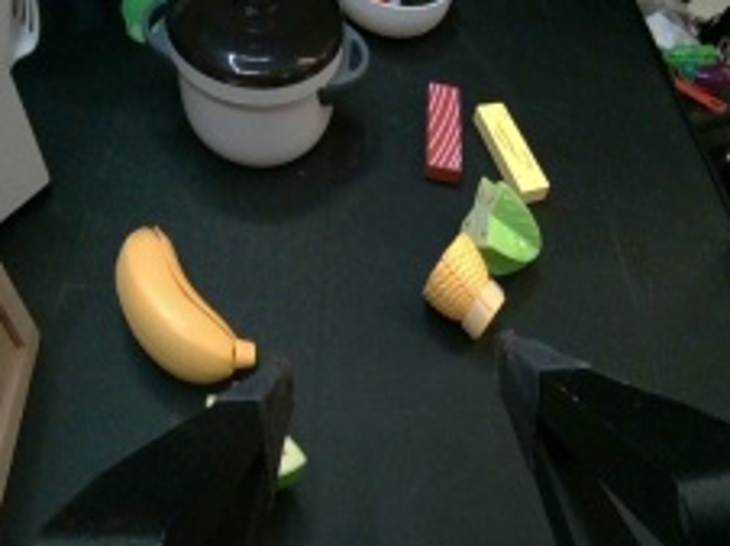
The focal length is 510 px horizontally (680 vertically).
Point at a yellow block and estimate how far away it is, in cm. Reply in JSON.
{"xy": [508, 153], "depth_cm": 37.4}
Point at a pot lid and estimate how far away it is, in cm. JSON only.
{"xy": [260, 17], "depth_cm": 30.8}
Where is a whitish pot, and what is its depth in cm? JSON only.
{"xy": [260, 95], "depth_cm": 30.2}
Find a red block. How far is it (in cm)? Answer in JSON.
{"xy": [440, 134], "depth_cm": 37.6}
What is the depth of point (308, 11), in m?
0.320
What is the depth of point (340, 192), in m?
0.347
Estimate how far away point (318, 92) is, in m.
0.323
